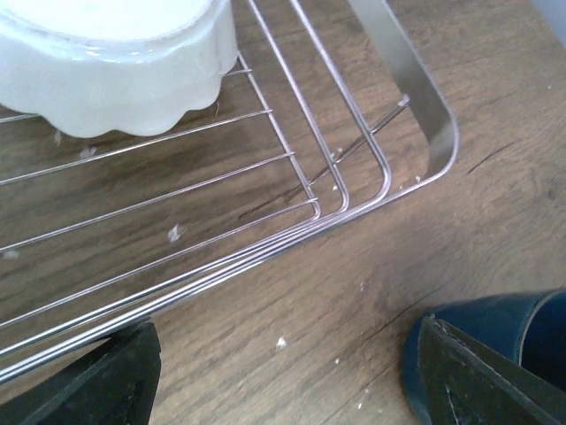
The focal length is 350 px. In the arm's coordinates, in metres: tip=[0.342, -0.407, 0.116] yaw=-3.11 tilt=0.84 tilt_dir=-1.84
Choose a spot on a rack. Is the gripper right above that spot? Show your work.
Rack: pixel (294, 210)
Spot straight below the gripper: (230, 343)
Error right in the image ≈ 0.037 m
Error up in the image ≈ 0.079 m
Image right, in the arm's axes = (cos(yaw), sin(yaw)) = (cos(-3.11), sin(-3.11)) = (-1.000, -0.032)
Image up, in the arm's axes = (-sin(yaw), cos(yaw)) = (0.032, -1.000)
Move = error right × image right + error up × image up = 0.037 × (-1.000, -0.032) + 0.079 × (0.032, -1.000) = (-0.034, -0.080) m
Target = tip + move = (0.342, -0.407) + (-0.034, -0.080) = (0.308, -0.487) m
Distance to move = √((-0.034)² + (-0.080)²) = 0.087 m
Lined up (within 0.02 m)? 0.087 ≥ 0.02, so no
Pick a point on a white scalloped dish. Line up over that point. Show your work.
White scalloped dish: pixel (99, 66)
Spot straight below the gripper: (230, 343)
Error right in the image ≈ -0.067 m
Error up in the image ≈ 0.100 m
Image right, in the arm's axes = (cos(yaw), sin(yaw)) = (cos(-3.11), sin(-3.11)) = (-1.000, -0.032)
Image up, in the arm's axes = (-sin(yaw), cos(yaw)) = (0.032, -1.000)
Move = error right × image right + error up × image up = -0.067 × (-1.000, -0.032) + 0.100 × (0.032, -1.000) = (0.070, -0.098) m
Target = tip + move = (0.342, -0.407) + (0.070, -0.098) = (0.412, -0.505) m
Distance to move = √(0.070² + (-0.098)²) = 0.120 m
Lined up before moving (within 0.02 m)? 0.120 ≥ 0.02, so no
